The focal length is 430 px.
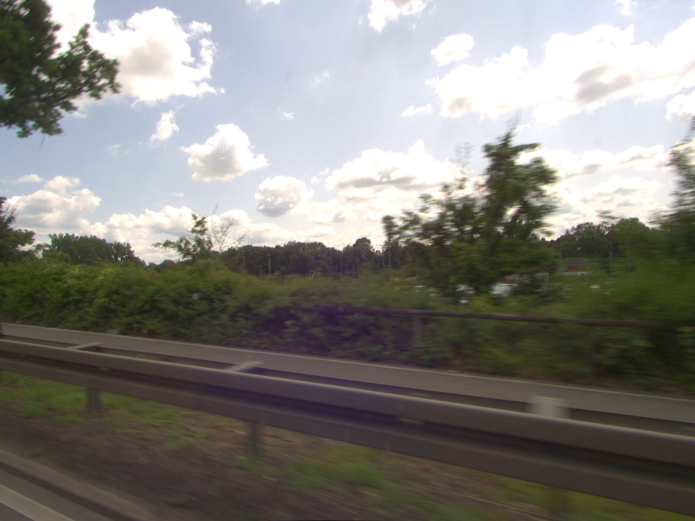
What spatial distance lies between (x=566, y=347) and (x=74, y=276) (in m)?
11.8

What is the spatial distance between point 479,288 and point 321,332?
301 cm

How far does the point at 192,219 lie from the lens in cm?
1671

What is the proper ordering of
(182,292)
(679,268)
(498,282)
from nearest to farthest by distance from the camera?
(679,268) → (182,292) → (498,282)

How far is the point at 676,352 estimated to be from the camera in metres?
5.31

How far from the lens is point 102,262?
1221 centimetres

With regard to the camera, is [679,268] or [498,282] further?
[498,282]

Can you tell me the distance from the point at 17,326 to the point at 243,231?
8225mm

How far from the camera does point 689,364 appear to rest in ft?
18.6

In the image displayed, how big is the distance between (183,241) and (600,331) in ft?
49.3

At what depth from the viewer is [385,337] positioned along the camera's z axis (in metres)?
6.81

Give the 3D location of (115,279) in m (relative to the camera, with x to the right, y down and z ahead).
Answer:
(-5.80, 0.46, 10.39)

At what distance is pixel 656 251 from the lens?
27.2 ft

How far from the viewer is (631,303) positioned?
571 cm

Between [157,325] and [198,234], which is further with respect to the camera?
[198,234]

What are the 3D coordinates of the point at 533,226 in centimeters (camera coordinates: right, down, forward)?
(369, -65, 870)

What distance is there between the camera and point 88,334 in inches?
373

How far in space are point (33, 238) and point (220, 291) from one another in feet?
56.0

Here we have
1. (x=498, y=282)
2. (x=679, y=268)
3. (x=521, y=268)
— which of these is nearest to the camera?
(x=679, y=268)

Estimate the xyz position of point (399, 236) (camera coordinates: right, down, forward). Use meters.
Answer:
(1.15, -0.50, 9.53)

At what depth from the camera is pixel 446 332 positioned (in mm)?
6559

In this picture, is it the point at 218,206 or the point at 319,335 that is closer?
the point at 319,335

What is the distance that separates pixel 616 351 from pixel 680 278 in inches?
46.6
